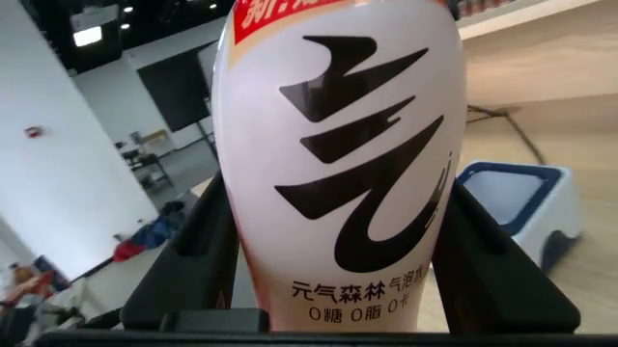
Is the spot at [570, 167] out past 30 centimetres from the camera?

yes

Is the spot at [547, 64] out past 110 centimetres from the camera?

no

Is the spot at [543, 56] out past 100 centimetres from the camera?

no

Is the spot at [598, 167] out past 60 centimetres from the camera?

no

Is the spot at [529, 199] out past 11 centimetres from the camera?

yes

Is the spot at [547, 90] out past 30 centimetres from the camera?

yes

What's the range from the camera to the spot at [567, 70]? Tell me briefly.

The distance from the camera to the spot at [567, 70] is 51.4 centimetres.

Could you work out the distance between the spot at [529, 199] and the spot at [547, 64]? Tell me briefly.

Straight-line distance, the spot at [529, 199] to the spot at [547, 64]: 41.6 centimetres.

